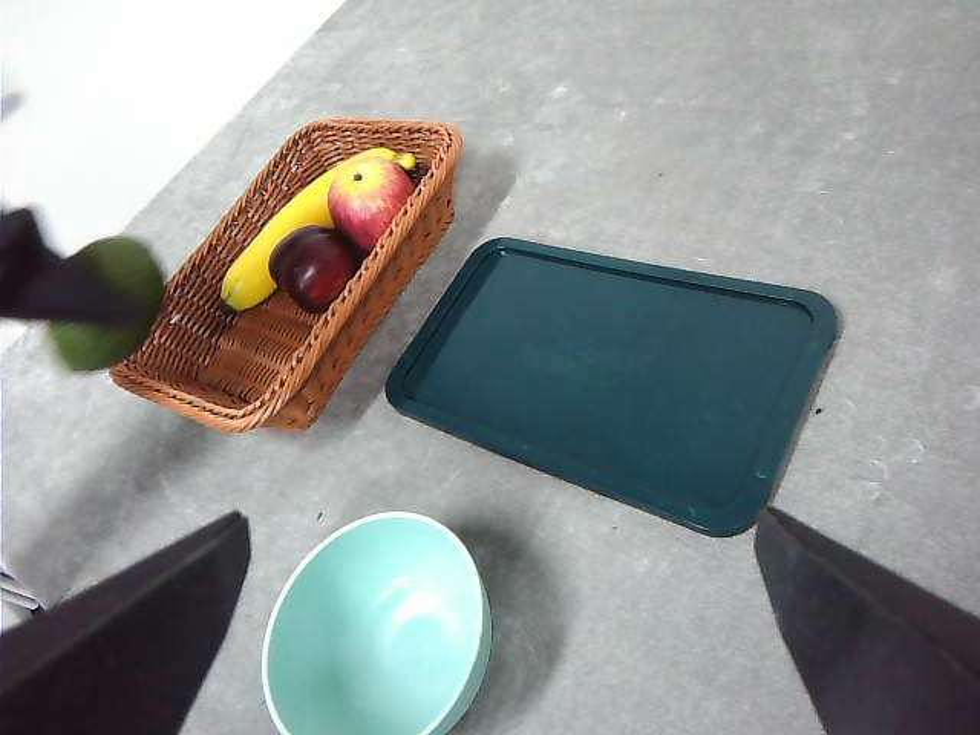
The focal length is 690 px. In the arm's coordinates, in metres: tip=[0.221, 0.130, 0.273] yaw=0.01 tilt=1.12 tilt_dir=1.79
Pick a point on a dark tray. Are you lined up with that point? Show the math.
Dark tray: pixel (613, 377)
Spot straight below the gripper: below the image
Error right in the image ≈ -0.021 m
Error up in the image ≈ 0.219 m
Image right, in the arm's axes = (cos(yaw), sin(yaw)) = (cos(0.01), sin(0.01)) = (1.000, 0.010)
Image up, in the arm's axes = (-sin(yaw), cos(yaw)) = (-0.010, 1.000)
Move = error right × image right + error up × image up = -0.021 × (1.000, 0.010) + 0.219 × (-0.010, 1.000) = (-0.023, 0.219) m
Goal = tip + move = (0.221, 0.130) + (-0.023, 0.219) = (0.198, 0.349) m
Length of the move = √((-0.023)² + 0.219²) = 0.220 m
Lined up (within 0.02 m)? 0.220 ≥ 0.02, so no
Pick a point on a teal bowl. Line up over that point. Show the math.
Teal bowl: pixel (377, 628)
Spot straight below the gripper: below the image
Error right in the image ≈ -0.171 m
Error up in the image ≈ 0.081 m
Image right, in the arm's axes = (cos(yaw), sin(yaw)) = (cos(0.01), sin(0.01)) = (1.000, 0.010)
Image up, in the arm's axes = (-sin(yaw), cos(yaw)) = (-0.010, 1.000)
Move = error right × image right + error up × image up = -0.171 × (1.000, 0.010) + 0.081 × (-0.010, 1.000) = (-0.172, 0.079) m
Goal = tip + move = (0.221, 0.130) + (-0.172, 0.079) = (0.049, 0.209) m
Length of the move = √((-0.172)² + 0.079²) = 0.189 m
Lined up already (within 0.02 m)? 0.189 ≥ 0.02, so no
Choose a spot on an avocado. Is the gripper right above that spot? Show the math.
Avocado: pixel (135, 273)
Spot straight below the gripper: below the image
Error right in the image ≈ -0.255 m
Error up in the image ≈ 0.237 m
Image right, in the arm's axes = (cos(yaw), sin(yaw)) = (cos(0.01), sin(0.01)) = (1.000, 0.010)
Image up, in the arm's axes = (-sin(yaw), cos(yaw)) = (-0.010, 1.000)
Move = error right × image right + error up × image up = -0.255 × (1.000, 0.010) + 0.237 × (-0.010, 1.000) = (-0.257, 0.234) m
Goal = tip + move = (0.221, 0.130) + (-0.257, 0.234) = (-0.036, 0.364) m
Length of the move = √((-0.257)² + 0.234²) = 0.348 m
Lined up (within 0.02 m)? 0.348 ≥ 0.02, so no
